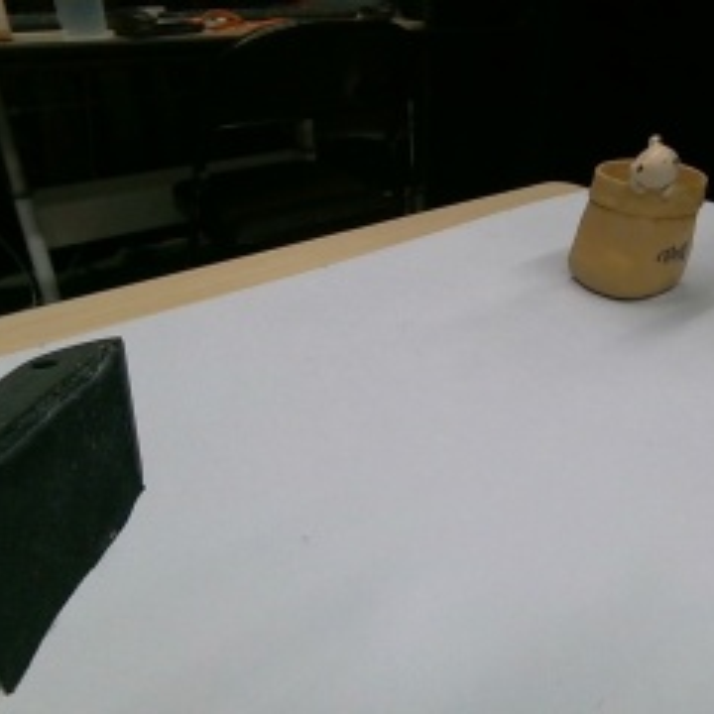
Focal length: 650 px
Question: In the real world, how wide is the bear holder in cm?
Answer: 6.9

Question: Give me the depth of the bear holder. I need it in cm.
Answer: 40.6

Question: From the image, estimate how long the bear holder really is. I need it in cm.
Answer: 9.9

